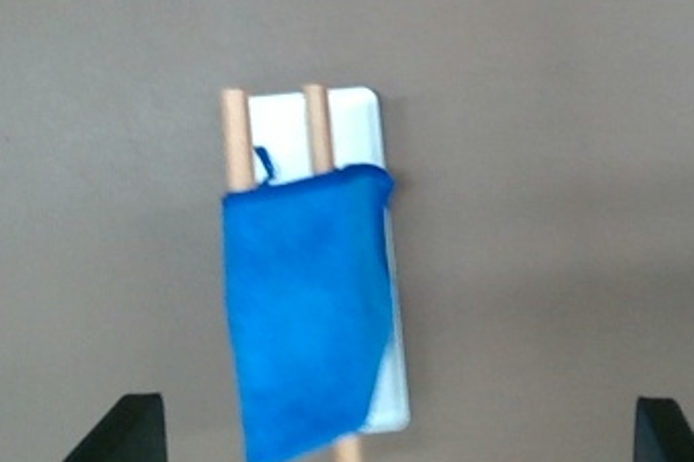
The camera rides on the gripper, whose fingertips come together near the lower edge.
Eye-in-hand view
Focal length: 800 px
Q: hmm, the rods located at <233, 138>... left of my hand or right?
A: Pretty sure it's left.
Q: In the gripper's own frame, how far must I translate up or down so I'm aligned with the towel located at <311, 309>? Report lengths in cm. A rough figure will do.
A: It's 5 centimetres down.
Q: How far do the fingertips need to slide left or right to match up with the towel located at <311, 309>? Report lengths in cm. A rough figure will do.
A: Best guess: 7 centimetres left.
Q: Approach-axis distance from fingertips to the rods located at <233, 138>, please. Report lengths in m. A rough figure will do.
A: Around 0.27 metres forward.
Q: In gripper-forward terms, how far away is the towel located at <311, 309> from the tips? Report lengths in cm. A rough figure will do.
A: 28 centimetres from the fingertips.
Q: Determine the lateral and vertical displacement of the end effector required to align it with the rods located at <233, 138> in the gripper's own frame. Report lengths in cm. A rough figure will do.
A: You'd move 11 centimetres left and 4 centimetres up.
